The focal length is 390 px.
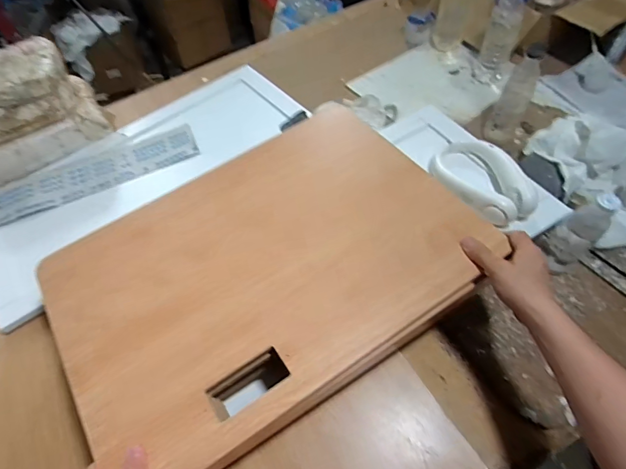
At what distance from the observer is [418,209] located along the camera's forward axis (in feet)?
1.904

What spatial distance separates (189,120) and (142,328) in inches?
23.39

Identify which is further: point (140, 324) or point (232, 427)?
point (140, 324)

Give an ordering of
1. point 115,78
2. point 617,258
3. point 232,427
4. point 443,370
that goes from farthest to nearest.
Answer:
point 115,78 > point 617,258 > point 443,370 > point 232,427

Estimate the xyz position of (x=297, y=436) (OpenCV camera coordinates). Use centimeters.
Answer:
(-2.4, 29.8, 56.3)

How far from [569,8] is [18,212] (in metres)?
1.285

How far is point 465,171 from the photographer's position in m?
0.813

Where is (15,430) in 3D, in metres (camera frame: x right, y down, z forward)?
(-0.467, 0.308, 0.566)

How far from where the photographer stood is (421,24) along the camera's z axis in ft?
3.700

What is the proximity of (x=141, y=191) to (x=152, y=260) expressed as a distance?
33.0cm

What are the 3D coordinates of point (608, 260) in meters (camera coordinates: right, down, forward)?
(0.510, 0.047, 0.724)

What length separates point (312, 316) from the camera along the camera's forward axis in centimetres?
50.3

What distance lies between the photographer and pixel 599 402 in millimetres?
401

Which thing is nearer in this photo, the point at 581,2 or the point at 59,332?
the point at 59,332

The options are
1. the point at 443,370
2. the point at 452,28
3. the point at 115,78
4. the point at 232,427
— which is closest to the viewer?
the point at 232,427

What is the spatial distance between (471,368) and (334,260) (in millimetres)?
294

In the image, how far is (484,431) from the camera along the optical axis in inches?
22.69

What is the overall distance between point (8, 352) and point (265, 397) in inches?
20.01

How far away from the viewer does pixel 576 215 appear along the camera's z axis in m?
0.634

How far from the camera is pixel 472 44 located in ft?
3.450

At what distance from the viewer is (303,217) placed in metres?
0.573

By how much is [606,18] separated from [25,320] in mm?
1339

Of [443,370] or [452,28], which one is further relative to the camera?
[452,28]
